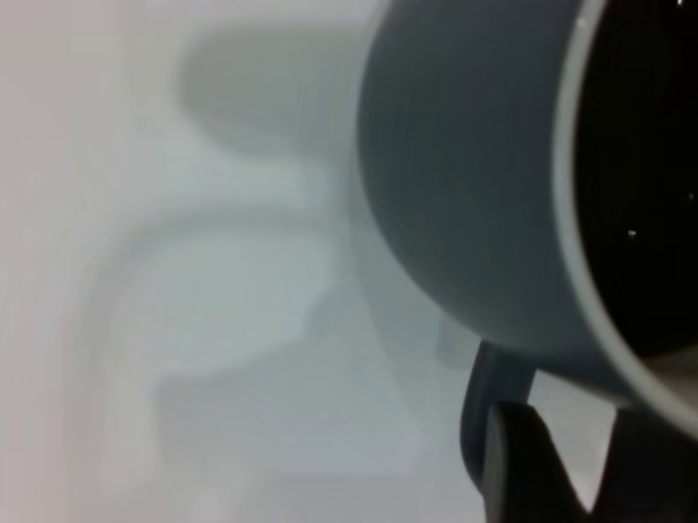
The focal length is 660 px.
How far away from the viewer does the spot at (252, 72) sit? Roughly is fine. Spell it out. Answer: Seventeen centimetres
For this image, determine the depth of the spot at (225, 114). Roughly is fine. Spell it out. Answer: Seventeen centimetres
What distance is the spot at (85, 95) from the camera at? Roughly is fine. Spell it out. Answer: Sixteen centimetres
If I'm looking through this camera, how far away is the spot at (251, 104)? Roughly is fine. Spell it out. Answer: Seventeen centimetres
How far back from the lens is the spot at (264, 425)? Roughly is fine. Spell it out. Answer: Nineteen centimetres
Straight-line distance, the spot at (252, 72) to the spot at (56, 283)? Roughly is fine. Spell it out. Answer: Seven centimetres
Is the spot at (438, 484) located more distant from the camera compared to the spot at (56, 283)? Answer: Yes
